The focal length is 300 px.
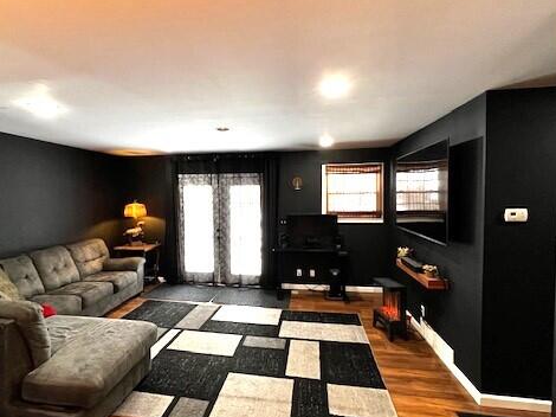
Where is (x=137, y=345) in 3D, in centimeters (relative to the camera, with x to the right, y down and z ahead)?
(-118, 114, 236)

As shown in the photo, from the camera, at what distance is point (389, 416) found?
2348 mm

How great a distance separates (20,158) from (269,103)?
11.3ft

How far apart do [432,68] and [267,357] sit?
288cm

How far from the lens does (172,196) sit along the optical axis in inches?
214

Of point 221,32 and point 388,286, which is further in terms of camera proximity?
point 388,286

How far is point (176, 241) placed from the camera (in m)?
5.47

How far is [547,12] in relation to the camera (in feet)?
4.60

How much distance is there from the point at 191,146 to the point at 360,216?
3.12 metres

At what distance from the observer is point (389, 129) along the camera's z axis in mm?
3907

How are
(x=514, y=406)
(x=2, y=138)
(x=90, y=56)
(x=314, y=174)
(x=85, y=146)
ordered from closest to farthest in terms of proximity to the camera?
(x=90, y=56) < (x=514, y=406) < (x=2, y=138) < (x=85, y=146) < (x=314, y=174)

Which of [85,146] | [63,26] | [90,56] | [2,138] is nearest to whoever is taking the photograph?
[63,26]

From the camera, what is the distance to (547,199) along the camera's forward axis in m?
2.45

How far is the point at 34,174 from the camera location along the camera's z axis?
12.2 feet

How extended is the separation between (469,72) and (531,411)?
2580mm

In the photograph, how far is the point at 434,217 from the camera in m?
3.07

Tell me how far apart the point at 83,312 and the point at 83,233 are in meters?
1.79

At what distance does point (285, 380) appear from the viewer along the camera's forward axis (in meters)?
2.72

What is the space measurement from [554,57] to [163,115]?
281cm

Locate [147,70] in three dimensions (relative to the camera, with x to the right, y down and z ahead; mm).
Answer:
(-810, -846, 1732)

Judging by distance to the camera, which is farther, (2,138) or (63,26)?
(2,138)

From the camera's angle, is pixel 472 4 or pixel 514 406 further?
pixel 514 406

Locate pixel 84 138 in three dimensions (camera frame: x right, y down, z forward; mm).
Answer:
(-2611, -946, 3699)
